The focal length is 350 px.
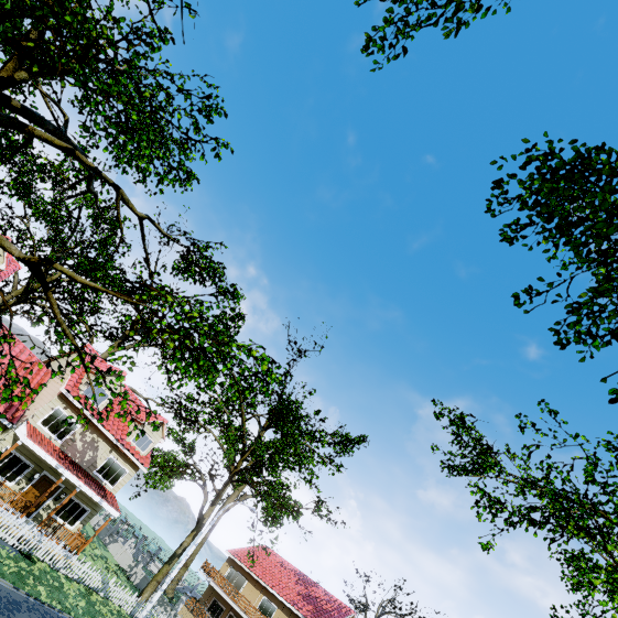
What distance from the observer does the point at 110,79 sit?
5.51 m

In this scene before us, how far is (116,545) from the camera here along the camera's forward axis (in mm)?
32985

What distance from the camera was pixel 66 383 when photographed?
21.0 meters

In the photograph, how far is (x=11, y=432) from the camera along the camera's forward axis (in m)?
19.2

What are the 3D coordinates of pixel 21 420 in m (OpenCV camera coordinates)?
(-16.77, 6.53, 19.90)

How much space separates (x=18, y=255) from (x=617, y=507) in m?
22.8

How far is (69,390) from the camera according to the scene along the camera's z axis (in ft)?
68.4

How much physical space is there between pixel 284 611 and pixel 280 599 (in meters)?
1.03

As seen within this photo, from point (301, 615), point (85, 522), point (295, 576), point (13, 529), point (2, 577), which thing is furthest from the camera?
point (295, 576)

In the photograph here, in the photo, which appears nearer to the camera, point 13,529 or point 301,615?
point 13,529

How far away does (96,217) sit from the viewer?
13.6 m

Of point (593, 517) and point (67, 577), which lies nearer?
point (593, 517)

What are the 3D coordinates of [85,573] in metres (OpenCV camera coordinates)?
(-12.76, 15.09, 19.23)

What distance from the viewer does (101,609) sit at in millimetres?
18188

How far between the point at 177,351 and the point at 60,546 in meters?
20.5

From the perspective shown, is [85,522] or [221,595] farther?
[221,595]

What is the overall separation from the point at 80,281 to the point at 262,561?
4411 centimetres

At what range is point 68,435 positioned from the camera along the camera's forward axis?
70.0ft

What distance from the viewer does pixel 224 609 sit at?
34329 mm

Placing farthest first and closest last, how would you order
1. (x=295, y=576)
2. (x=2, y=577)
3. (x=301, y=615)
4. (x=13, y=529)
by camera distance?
(x=295, y=576), (x=301, y=615), (x=13, y=529), (x=2, y=577)

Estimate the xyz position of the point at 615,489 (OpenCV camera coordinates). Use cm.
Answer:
(1325, 789, 1534)

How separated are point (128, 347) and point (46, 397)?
1849 centimetres

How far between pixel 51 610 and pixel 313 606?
26829 mm
